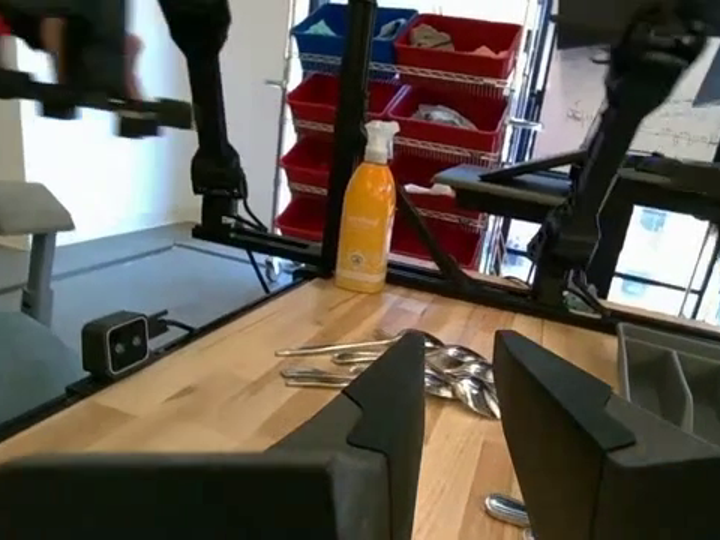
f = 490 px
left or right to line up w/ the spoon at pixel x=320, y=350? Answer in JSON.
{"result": "left"}
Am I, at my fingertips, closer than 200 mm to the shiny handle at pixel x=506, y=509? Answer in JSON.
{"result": false}
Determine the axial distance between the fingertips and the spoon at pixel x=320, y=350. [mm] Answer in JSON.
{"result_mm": 372}
